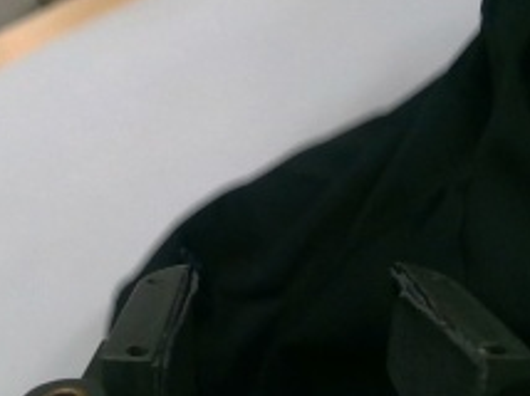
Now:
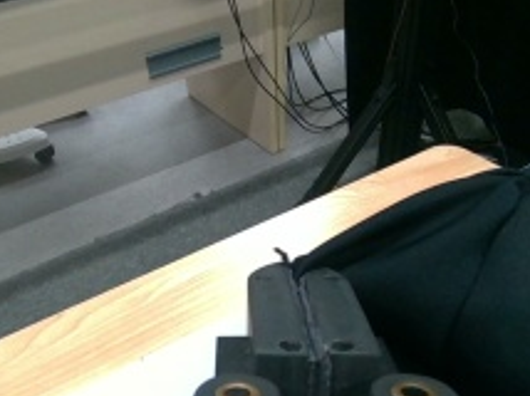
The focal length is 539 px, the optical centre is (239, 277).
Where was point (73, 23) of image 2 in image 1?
out of view
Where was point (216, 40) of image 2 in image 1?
out of view
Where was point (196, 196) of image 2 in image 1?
hidden
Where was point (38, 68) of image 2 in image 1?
out of view
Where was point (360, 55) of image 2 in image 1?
out of view
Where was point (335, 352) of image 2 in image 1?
on the gripper
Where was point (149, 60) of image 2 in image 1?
out of view
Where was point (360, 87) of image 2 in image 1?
out of view
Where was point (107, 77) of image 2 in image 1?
out of view
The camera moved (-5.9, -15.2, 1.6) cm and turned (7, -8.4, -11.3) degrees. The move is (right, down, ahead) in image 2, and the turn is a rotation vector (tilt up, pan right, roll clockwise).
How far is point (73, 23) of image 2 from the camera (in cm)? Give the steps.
In image 1: out of view, so can't triangulate
Estimated depth ≈ 119.8 cm
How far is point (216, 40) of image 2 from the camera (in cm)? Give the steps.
In image 1: out of view, so can't triangulate
Estimated depth ≈ 140.8 cm
